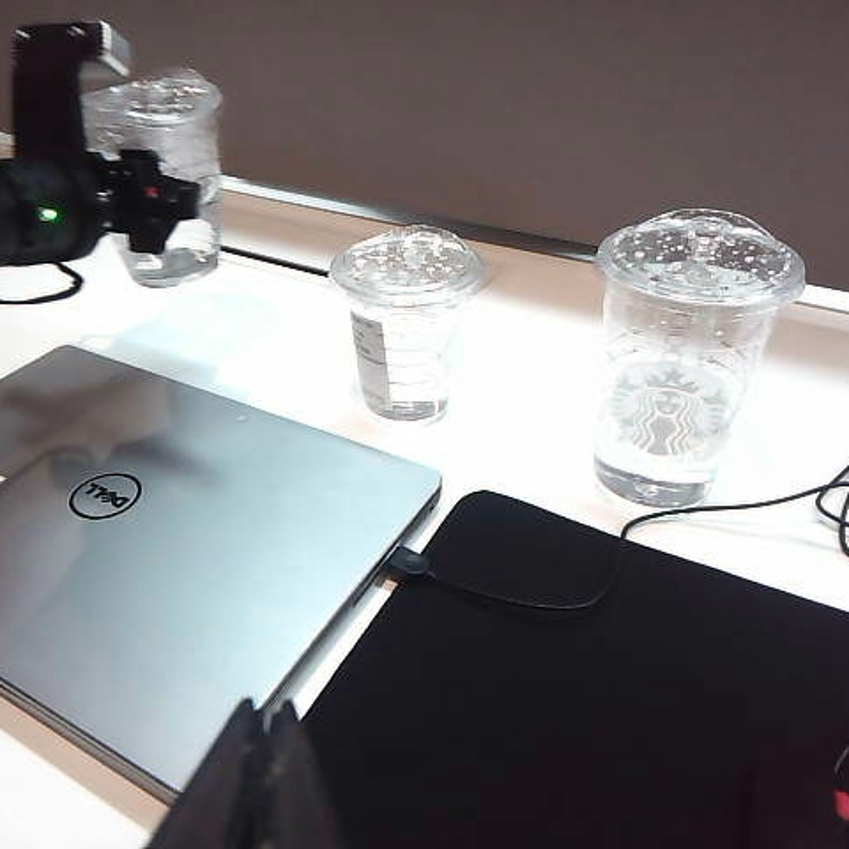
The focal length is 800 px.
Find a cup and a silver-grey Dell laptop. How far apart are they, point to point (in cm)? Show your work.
Cup: pixel (699, 278), depth: about 38.7 cm
Silver-grey Dell laptop: pixel (126, 543), depth: about 43.1 cm
Difference across the image: about 31.7 cm
Depth difference = 43.1 - 38.7 = 4.4 cm
Distance = sqrt(difference across the image^2 + depth difference^2) = sqrt(31.7^2 + 4.4^2) = 32.0 cm
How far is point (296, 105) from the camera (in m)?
0.821
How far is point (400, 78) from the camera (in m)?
0.740
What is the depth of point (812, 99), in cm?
57.3
